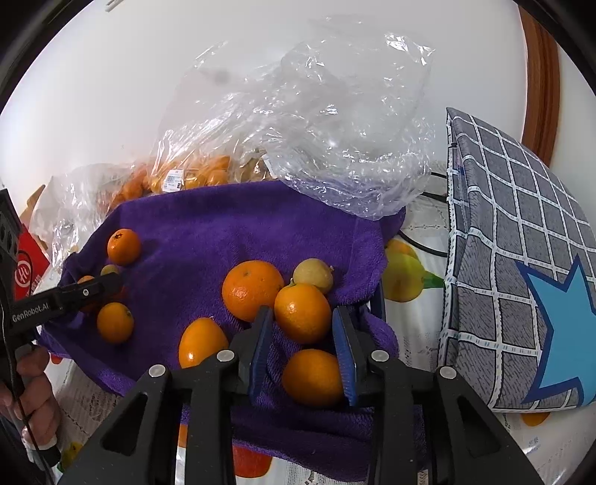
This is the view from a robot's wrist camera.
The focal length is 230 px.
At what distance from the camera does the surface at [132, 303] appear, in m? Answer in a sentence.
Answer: The estimated depth of the surface at [132, 303] from the camera is 0.166 m.
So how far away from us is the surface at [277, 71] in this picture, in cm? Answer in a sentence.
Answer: Looking through the camera, the surface at [277, 71] is about 24.4 cm away.
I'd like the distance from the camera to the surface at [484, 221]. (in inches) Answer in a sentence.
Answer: The estimated depth of the surface at [484, 221] from the camera is 5.5 in.
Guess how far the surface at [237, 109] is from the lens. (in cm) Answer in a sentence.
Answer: The distance between the lens and the surface at [237, 109] is 27.9 cm.
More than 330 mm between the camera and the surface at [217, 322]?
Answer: Nope.
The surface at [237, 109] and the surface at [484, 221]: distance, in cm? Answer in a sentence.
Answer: As the crow flies, the surface at [237, 109] to the surface at [484, 221] is 33.5 cm.
